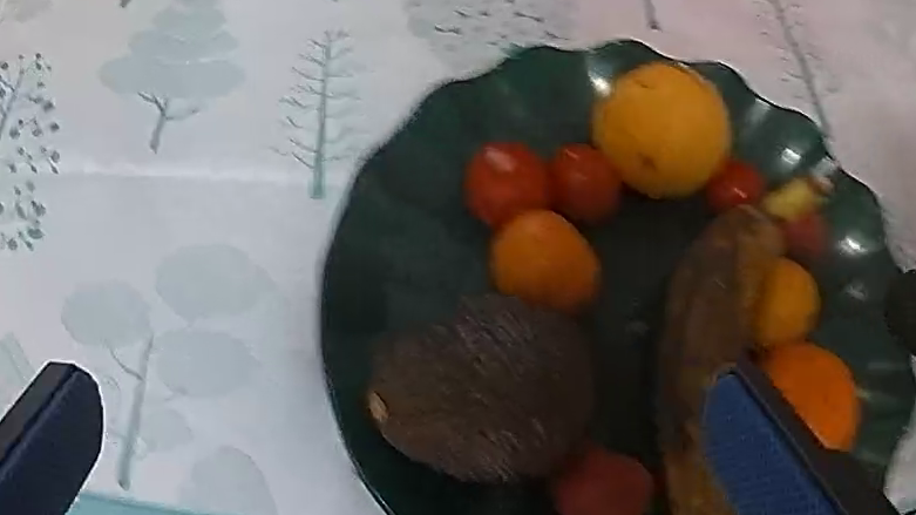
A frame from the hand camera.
If the large yellow-orange fruit at 663,127 is tapped gently on its left side as the camera sees it, so it shifts a bit, are the rough dark avocado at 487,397 and the large yellow-orange fruit at 663,127 further apart or closer together afterwards?
A: further apart B: closer together
Answer: A
Going sideways from the left border of the picture to the rough dark avocado, would the path cross the large yellow-orange fruit at 663,127's horizontal position?
A: no B: yes
Answer: A
